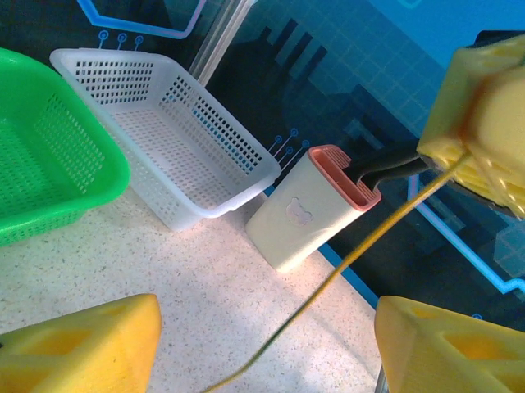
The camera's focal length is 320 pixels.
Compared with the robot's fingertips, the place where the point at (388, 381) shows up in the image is lower.
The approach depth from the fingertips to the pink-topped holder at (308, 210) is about 38.0 cm.
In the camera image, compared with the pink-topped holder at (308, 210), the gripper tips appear lower.
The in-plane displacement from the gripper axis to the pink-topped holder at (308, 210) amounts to 6.5 cm to the right and 18.0 cm down.
